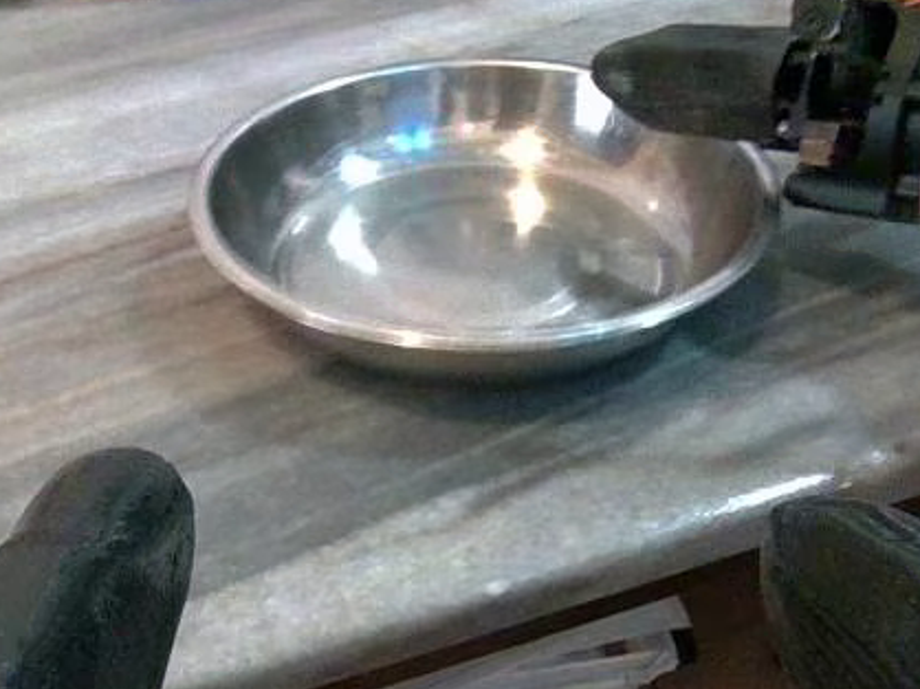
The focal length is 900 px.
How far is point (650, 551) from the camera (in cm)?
18.7
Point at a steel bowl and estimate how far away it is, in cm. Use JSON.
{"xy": [472, 219], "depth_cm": 27.0}
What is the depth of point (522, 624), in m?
0.185
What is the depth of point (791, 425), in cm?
20.9
